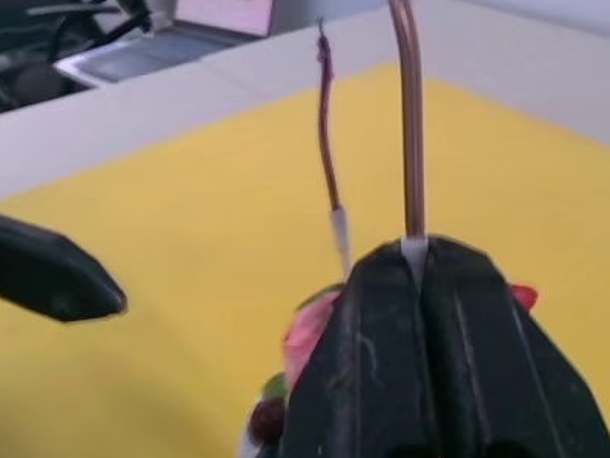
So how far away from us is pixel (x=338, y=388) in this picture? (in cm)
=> about 6.5 centimeters
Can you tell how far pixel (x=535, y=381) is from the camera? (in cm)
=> about 6.4 centimeters
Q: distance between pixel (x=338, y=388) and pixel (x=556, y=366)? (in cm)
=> about 2.4 centimeters
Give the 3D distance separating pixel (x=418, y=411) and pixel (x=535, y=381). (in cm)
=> about 1.3 centimeters
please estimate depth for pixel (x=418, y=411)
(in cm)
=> about 6.2 centimeters
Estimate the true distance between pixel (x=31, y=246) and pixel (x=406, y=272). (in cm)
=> about 18.3 centimeters
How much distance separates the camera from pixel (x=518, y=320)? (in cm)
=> about 7.1 centimeters
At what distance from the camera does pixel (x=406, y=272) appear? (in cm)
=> about 8.3 centimeters
